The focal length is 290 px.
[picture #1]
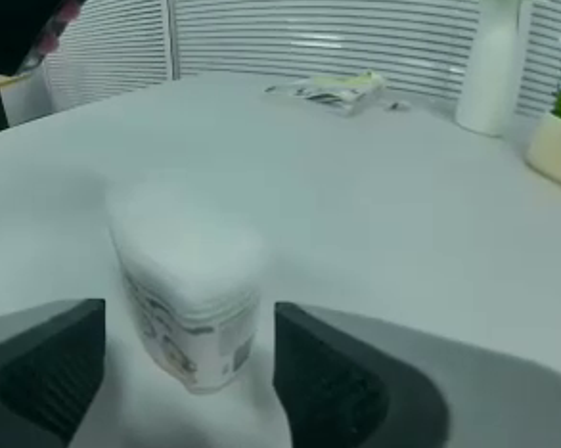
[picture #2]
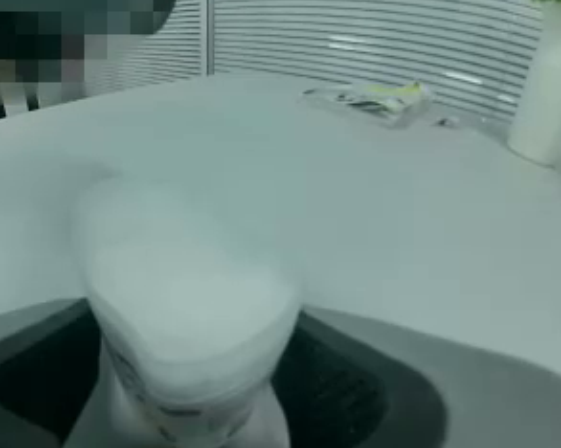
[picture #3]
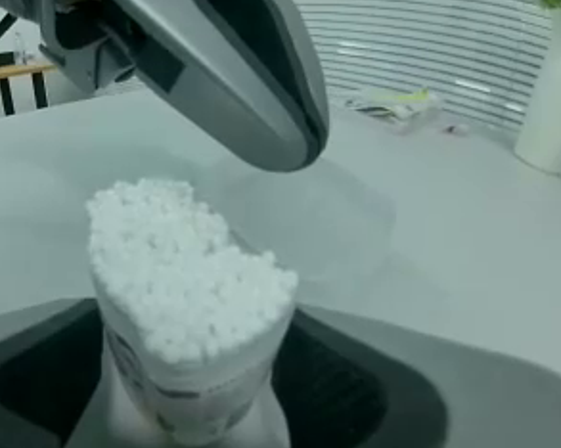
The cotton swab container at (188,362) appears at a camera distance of 6.6 cm.
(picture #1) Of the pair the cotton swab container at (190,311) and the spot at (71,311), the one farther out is the cotton swab container at (190,311).
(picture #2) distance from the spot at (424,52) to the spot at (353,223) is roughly 69.5 cm
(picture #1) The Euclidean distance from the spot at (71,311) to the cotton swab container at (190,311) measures 3.9 cm.
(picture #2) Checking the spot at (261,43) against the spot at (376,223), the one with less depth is the spot at (376,223).
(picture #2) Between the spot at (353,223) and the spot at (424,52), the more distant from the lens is the spot at (424,52).
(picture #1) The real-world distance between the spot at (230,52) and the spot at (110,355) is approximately 99.5 cm.
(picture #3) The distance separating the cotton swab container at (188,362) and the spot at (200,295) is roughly 1.8 cm.
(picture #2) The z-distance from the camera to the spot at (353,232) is 23.0 cm.
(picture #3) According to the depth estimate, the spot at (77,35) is 9.2 cm from the camera.
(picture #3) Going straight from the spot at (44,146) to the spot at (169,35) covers 32.5 cm.
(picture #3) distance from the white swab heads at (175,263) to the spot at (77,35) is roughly 11.6 cm
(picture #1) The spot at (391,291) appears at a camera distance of 20.1 cm.
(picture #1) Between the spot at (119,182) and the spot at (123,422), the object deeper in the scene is the spot at (119,182).
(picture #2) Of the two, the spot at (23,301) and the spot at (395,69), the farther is the spot at (395,69).
